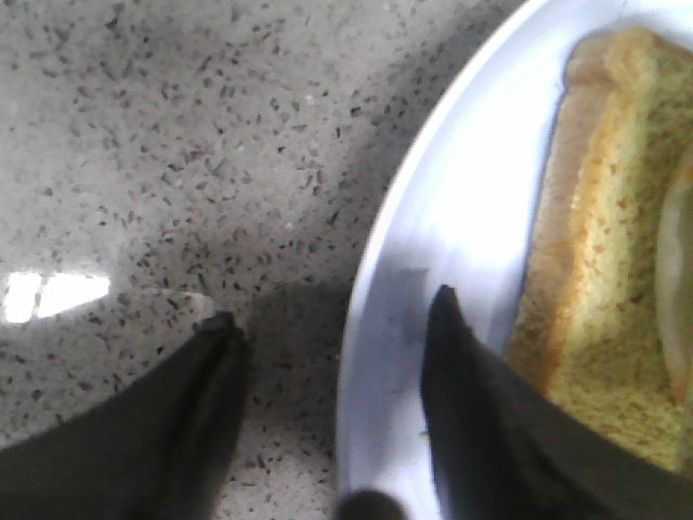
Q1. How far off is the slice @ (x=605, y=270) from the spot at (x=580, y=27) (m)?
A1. 0.057 metres

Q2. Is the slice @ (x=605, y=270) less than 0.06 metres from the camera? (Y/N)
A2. N

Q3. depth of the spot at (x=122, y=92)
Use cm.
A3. 11.9 centimetres

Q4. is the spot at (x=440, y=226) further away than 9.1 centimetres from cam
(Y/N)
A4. Y

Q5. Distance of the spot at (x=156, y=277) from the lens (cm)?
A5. 12.4 centimetres

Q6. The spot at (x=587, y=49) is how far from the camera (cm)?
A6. 12.8 centimetres

